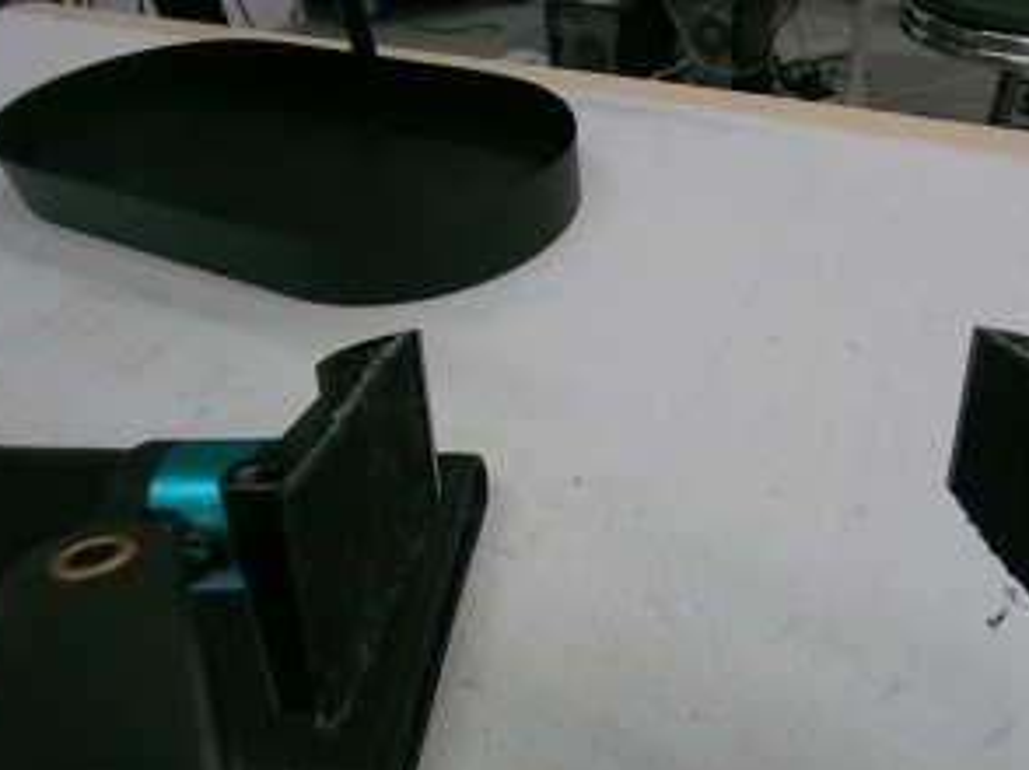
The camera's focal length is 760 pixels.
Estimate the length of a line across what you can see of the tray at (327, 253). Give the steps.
Actual size ≈ 24.7 cm
Edge pixels: (5, 168), (575, 168)
Size in the image = 575 − 5 = 570 px
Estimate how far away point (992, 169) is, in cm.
34.0
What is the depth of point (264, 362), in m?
0.26
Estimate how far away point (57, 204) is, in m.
0.33
